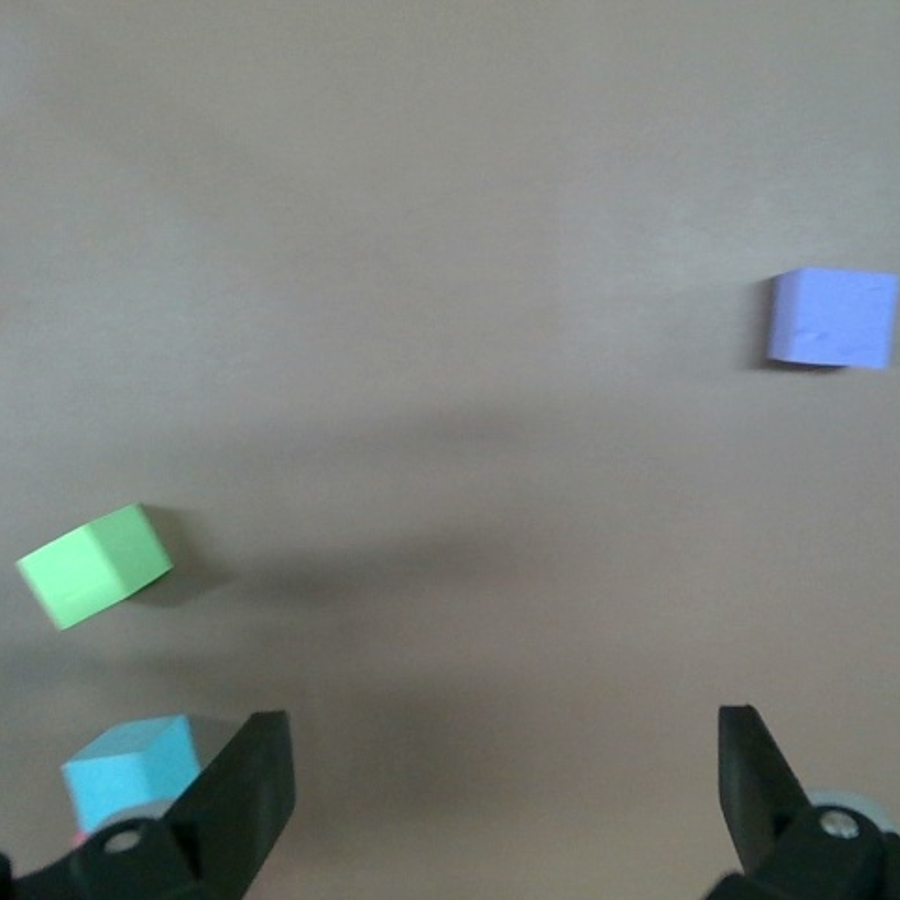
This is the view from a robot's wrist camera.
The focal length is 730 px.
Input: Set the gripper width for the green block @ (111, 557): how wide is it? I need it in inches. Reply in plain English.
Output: Around 2.3 inches, I'd say.
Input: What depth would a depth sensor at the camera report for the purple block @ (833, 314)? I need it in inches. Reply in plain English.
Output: Approximately 17.8 inches.
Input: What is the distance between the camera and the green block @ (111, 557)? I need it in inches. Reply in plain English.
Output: The green block @ (111, 557) sits about 20.3 inches away.
